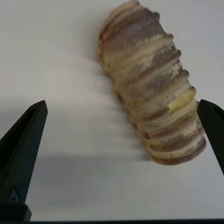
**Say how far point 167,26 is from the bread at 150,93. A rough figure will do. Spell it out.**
Ten centimetres

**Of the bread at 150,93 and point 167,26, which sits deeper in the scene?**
Point 167,26

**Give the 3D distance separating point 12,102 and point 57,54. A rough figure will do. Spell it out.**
Six centimetres

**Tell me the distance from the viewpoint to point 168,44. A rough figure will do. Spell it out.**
Seventeen centimetres

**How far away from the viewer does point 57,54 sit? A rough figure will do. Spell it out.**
Eighteen centimetres

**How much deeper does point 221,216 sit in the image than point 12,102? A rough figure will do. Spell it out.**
Nine centimetres

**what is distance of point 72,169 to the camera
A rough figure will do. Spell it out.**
Eighteen centimetres

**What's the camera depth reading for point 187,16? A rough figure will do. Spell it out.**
Twenty-three centimetres

